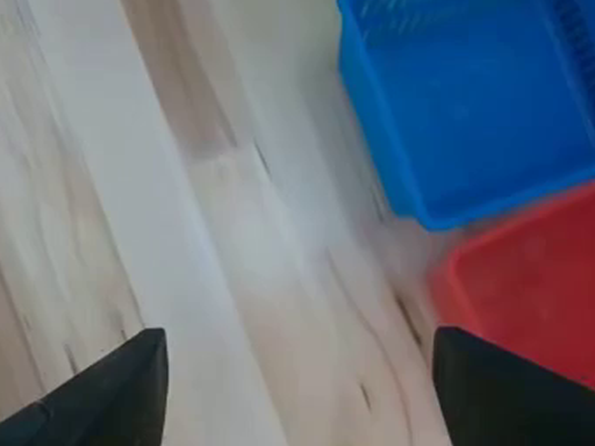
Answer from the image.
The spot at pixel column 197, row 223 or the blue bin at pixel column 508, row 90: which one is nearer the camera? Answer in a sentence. In this photo, of the spot at pixel column 197, row 223 and the blue bin at pixel column 508, row 90, the one closer to the camera is the spot at pixel column 197, row 223.
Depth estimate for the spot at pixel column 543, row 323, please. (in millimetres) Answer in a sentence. Looking through the camera, the spot at pixel column 543, row 323 is about 307mm away.
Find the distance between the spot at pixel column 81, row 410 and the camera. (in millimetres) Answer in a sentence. In camera coordinates, the spot at pixel column 81, row 410 has a depth of 69mm.
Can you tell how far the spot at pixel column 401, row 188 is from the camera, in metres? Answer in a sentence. The spot at pixel column 401, row 188 lies at roughly 0.27m from the camera.
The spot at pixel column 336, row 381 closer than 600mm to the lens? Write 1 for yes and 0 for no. 1
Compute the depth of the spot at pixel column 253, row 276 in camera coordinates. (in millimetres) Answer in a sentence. The distance from the camera to the spot at pixel column 253, row 276 is 280mm.
